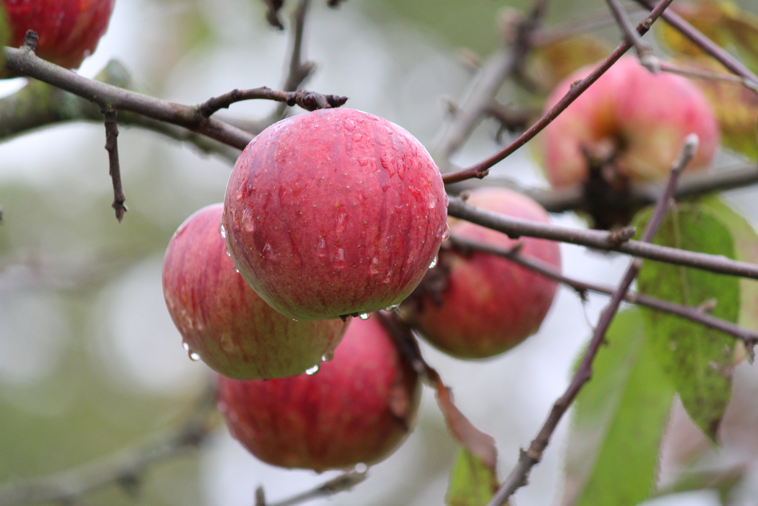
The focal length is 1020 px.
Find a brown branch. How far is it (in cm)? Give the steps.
Position in the image: (272, 95)
Edges: (199, 105), (346, 98)
Apparent size = √((346 − 199)² + (105 − 98)²) = 147 px
Actual size ≈ 4.3 cm
Distance from the camera = focal length × actual size / apparent size = 1020 × 4.3 / 147 = 29.8 cm
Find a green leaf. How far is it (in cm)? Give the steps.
Position in the image: (682, 336)
Edges: (684, 206), (711, 438)
Apparent size = √((711 − 684)² + (438 − 206)²) = 234 px
Actual size ≈ 9.8 cm
Distance from the camera = focal length × actual size / apparent size = 1020 × 9.8 / 234 = 42.7 cm
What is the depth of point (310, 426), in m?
0.445
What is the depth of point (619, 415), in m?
0.493
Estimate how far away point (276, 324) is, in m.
0.342
